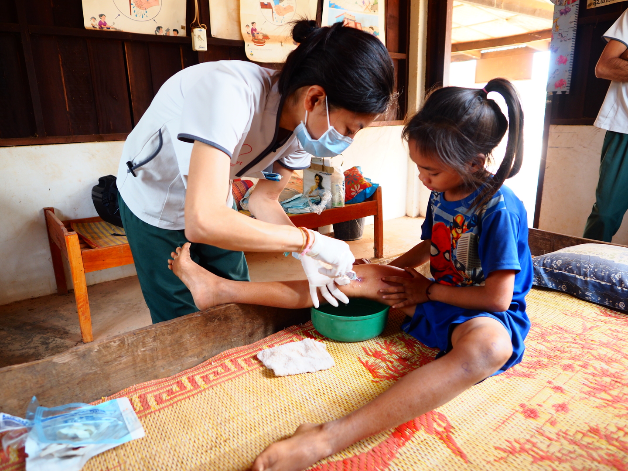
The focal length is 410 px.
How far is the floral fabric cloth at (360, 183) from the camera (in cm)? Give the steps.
Edges: (359, 166), (359, 202)
Physical span ≈ 30.4 cm
Span in pixels = 202 - 166 = 36 px
Depth = focal length × physical span / span in pixels = 410 × 30.4 / 36 = 346.2 cm
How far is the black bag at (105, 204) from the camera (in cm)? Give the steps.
Edges: (110, 174), (117, 226)
Physical span ≈ 33.4 cm
Span in pixels = √((117 - 110)² + (226 - 174)²) = 52 px
Depth = focal length × physical span / span in pixels = 410 × 33.4 / 52 = 263.3 cm
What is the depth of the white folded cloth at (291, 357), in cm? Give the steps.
Edges: (260, 360), (325, 344)
Physical span ≈ 21.3 cm
Span in pixels = √((325 - 260)² + (360 - 344)²) = 67 px
Depth = focal length × physical span / span in pixels = 410 × 21.3 / 67 = 130.3 cm
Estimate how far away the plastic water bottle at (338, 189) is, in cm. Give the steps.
Edges: (338, 166), (337, 207)
Physical span ≈ 30.9 cm
Span in pixels = √((338 - 337)² + (207 - 166)²) = 41 px
Depth = focal length × physical span / span in pixels = 410 × 30.9 / 41 = 309.0 cm
